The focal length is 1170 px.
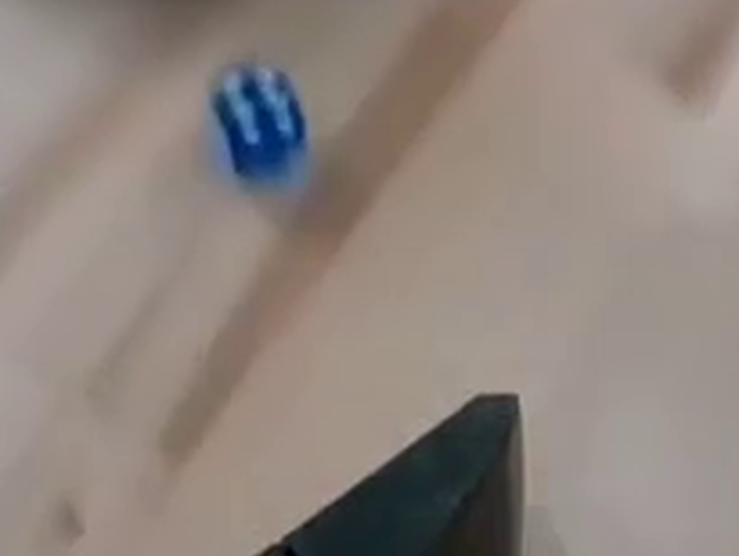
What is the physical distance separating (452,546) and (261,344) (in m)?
0.134

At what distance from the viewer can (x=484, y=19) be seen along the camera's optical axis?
0.776 feet

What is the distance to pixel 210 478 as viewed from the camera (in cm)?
20.2

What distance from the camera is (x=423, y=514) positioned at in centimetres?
8.3

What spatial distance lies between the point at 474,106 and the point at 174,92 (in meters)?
0.055

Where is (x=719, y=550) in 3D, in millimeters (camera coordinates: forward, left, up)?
(203, -63, -49)

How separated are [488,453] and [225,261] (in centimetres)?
12.6

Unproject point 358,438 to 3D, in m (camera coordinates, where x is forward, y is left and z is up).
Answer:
(0.206, 0.001, -0.028)

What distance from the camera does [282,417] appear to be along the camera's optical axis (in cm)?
20.6

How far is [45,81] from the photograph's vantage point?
224mm

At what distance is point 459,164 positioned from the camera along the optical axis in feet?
0.738

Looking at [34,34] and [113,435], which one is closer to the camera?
[113,435]

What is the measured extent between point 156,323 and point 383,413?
4.1 centimetres

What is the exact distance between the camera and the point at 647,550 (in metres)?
0.202

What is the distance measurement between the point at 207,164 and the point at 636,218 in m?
0.081

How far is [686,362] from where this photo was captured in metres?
0.215

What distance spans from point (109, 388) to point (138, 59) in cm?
6.2

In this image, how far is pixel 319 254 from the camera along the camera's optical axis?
217 millimetres

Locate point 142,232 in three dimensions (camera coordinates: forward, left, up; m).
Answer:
(0.216, 0.038, 0.008)
